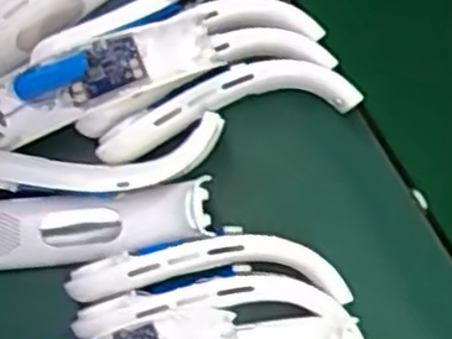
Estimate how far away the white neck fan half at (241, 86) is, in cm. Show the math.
Edges: (96, 151), (360, 92)
Physical size ≈ 20.2 cm
Size in the image = √((360 - 96)² + (151 - 92)²) = 271 px
Focal length ≈ 810 px
Depth = focal length · physical size / size in the image = 810 · 20.2 / 271 = 60.4 cm
